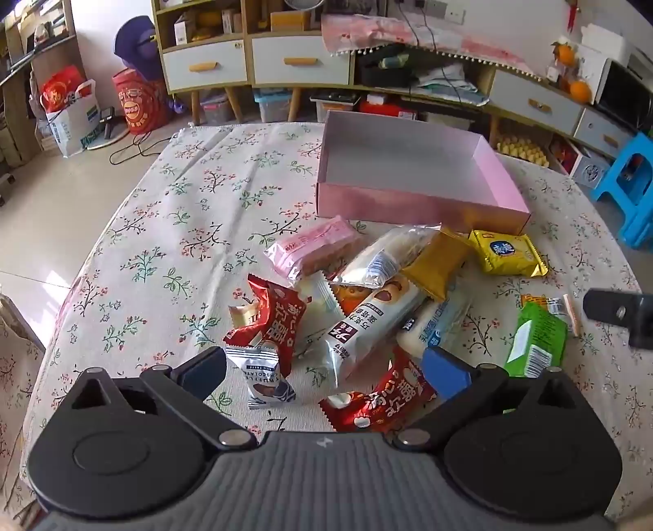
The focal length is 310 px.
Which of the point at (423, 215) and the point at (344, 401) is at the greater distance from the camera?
Probably the point at (423, 215).
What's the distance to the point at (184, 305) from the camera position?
Approximately 10.2 inches.
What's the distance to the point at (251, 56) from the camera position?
I'd estimate 35.0 inches.
